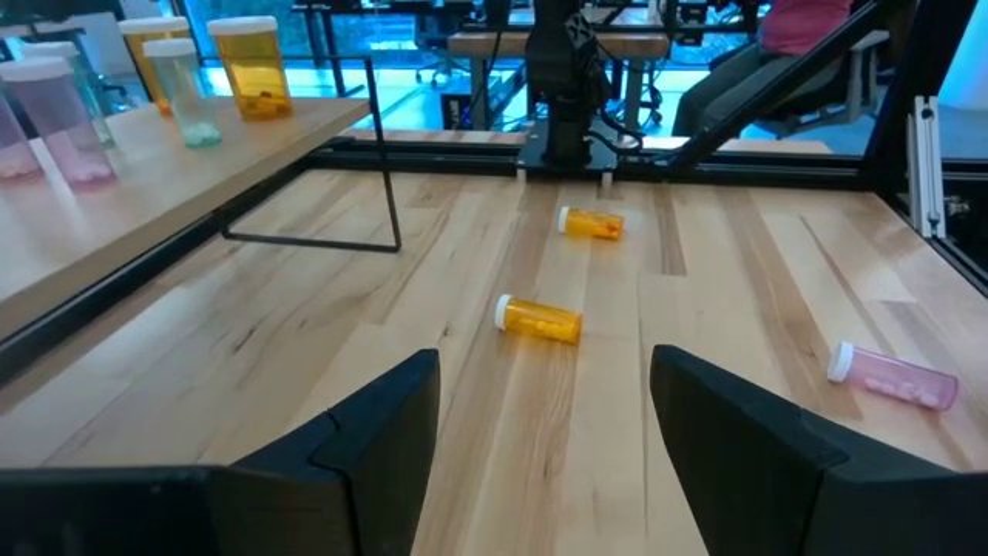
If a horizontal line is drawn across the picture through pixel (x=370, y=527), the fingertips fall above it.
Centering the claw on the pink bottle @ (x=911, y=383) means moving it 9.7 in to the right and 4.3 in down.
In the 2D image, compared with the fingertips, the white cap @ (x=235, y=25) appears higher.
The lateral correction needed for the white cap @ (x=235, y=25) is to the left.
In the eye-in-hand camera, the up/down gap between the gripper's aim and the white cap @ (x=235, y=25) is 4.1 in up.
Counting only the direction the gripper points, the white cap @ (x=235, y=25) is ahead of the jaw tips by 11.0 in.
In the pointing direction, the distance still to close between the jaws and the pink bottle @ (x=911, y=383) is 6.8 in.
